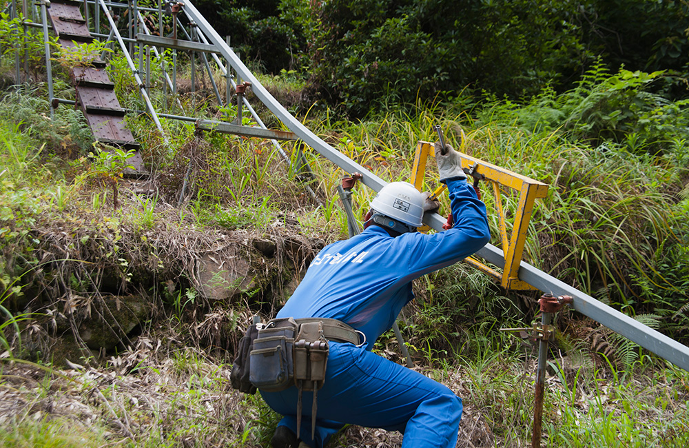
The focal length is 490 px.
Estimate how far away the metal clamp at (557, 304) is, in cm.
239.5
